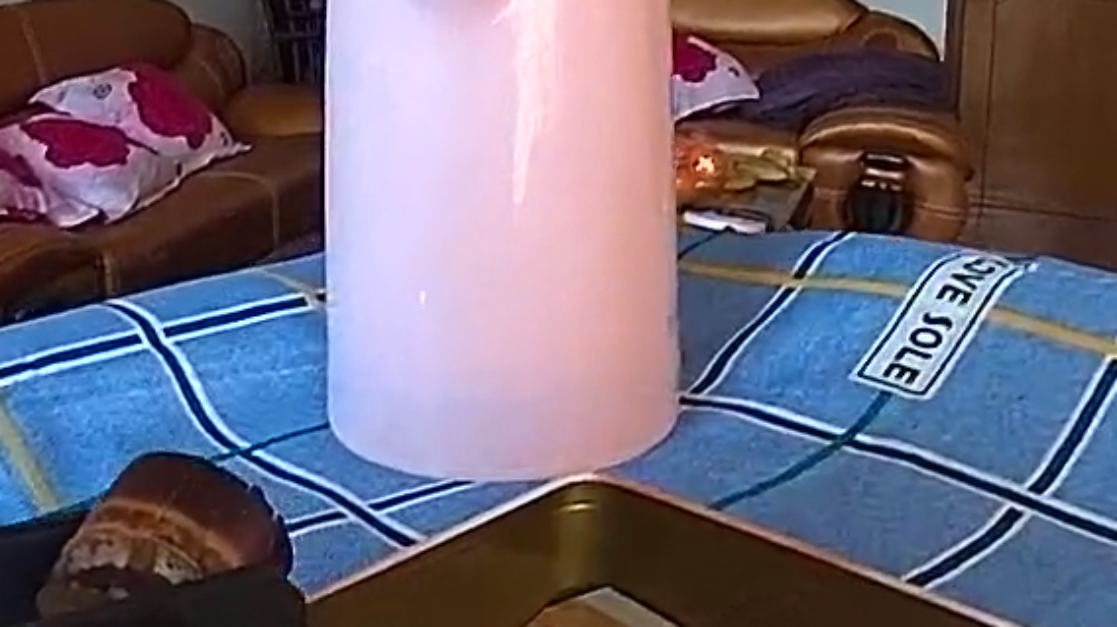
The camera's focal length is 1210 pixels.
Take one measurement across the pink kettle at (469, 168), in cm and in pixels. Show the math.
Actual span ≈ 12.2 cm
Endpoints: (327, 168), (671, 168)
Apparent span = 671 - 327 = 344 px
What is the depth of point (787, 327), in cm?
50.0
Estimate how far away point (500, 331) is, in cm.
41.2
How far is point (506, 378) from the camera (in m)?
0.417
